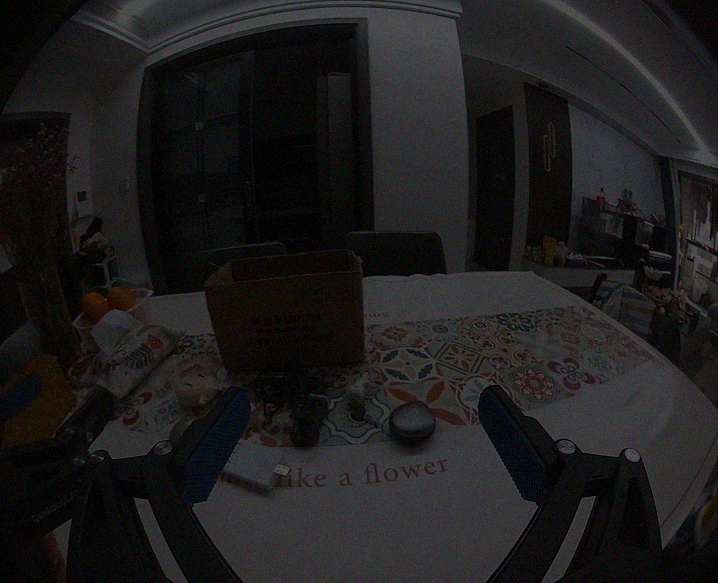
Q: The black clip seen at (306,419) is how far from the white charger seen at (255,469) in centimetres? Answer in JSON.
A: {"value_cm": 8.3}
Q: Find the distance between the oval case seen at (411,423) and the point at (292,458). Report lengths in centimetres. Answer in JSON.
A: {"value_cm": 13.7}
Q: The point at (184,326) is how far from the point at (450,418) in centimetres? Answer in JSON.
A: {"value_cm": 60.0}
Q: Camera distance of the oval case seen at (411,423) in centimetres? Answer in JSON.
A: {"value_cm": 28.4}
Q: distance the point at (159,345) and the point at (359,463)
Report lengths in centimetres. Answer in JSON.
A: {"value_cm": 42.0}
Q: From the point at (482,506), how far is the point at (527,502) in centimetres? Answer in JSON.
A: {"value_cm": 5.1}
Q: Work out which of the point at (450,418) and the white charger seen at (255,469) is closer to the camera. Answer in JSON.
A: {"value": "white charger seen at (255,469)"}
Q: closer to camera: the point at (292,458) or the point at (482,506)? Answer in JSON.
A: {"value": "point at (482,506)"}
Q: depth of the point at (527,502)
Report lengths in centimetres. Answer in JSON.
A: {"value_cm": 18.9}
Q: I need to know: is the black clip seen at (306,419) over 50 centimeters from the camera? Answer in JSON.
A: {"value": false}
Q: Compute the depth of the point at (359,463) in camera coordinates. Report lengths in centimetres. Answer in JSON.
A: {"value_cm": 26.3}
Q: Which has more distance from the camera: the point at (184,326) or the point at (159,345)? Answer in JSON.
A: {"value": "point at (184,326)"}
